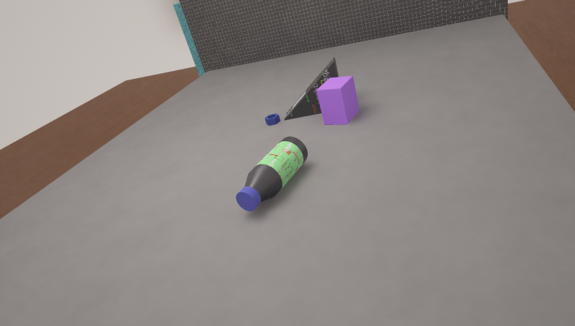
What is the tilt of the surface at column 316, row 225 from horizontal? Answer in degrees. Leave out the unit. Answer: 0
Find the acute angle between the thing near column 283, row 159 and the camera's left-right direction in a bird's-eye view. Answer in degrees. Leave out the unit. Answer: 61
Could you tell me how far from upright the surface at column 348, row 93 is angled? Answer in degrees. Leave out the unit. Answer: 0
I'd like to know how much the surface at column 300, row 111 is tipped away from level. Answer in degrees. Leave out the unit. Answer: 90
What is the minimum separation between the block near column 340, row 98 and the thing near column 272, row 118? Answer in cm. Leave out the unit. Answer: 10.9
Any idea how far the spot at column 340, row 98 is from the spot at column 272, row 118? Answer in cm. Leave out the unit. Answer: 15.8
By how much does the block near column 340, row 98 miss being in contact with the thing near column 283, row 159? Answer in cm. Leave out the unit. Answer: 13.5
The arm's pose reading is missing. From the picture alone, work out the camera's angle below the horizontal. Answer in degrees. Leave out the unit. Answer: 26
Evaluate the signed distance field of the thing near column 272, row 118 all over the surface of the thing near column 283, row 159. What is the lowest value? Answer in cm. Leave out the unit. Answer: 17.7
